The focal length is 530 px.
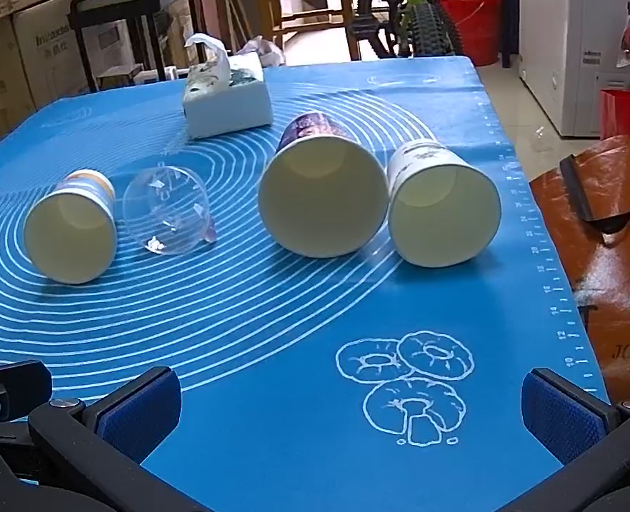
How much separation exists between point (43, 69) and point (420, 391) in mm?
1046

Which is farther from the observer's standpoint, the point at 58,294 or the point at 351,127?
the point at 351,127

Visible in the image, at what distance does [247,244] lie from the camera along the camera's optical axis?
37.5 centimetres

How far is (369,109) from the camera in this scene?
22.18 inches

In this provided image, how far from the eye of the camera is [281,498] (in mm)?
212

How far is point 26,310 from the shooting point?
346mm

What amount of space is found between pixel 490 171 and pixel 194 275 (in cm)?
24.7

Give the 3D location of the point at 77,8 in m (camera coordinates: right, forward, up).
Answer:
(-0.482, 0.910, 0.489)

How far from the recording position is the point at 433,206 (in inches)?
12.03

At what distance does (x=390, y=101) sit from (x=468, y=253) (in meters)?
0.311

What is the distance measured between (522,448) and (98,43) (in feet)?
3.840

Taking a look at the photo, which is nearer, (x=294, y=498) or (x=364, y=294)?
(x=294, y=498)

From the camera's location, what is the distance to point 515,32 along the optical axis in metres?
1.916

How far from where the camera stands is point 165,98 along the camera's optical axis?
701 mm

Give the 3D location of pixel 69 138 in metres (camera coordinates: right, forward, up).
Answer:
(-0.322, 0.635, 0.150)

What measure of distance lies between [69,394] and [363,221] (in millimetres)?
207

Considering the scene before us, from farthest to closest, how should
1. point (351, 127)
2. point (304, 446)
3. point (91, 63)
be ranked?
point (91, 63) → point (351, 127) → point (304, 446)

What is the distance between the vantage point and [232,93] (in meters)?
0.527

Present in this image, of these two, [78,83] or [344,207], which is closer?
[344,207]

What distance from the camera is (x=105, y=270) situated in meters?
0.362

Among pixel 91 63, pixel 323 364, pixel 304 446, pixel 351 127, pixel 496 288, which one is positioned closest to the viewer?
pixel 304 446

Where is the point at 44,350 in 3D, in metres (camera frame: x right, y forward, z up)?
(-0.173, 0.307, -0.060)

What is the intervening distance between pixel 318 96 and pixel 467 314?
402mm
